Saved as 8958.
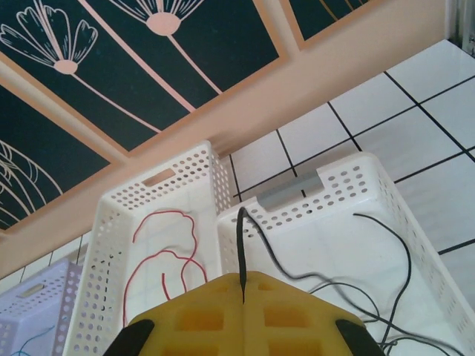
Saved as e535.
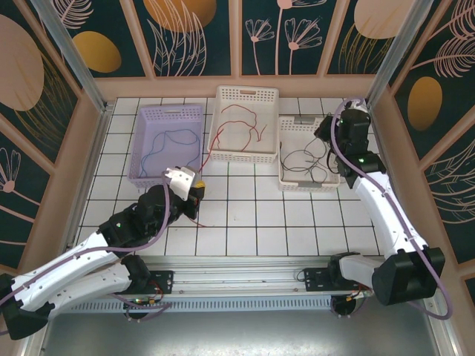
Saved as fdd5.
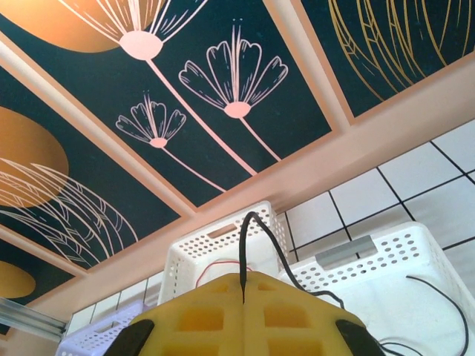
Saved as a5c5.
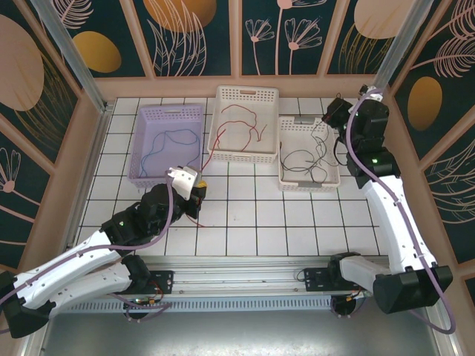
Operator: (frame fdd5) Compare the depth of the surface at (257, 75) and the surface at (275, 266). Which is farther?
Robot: the surface at (275, 266)
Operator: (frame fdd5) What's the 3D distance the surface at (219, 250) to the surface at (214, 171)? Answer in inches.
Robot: around 7.3in
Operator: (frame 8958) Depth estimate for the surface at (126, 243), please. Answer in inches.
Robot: around 22.1in
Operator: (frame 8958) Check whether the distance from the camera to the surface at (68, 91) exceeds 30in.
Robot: no
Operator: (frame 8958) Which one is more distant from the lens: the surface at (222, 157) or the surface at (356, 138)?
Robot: the surface at (222, 157)
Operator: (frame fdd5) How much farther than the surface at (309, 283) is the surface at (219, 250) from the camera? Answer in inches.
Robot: around 7.6in
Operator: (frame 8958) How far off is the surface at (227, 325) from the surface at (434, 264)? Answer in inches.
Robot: around 9.9in
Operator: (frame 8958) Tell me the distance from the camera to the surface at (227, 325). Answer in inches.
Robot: around 2.4in
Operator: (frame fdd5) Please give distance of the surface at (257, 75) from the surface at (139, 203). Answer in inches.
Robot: around 13.6in
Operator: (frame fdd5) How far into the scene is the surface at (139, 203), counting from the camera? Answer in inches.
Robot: around 23.5in
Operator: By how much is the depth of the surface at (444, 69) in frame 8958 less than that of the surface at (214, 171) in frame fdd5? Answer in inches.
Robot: 5.3in
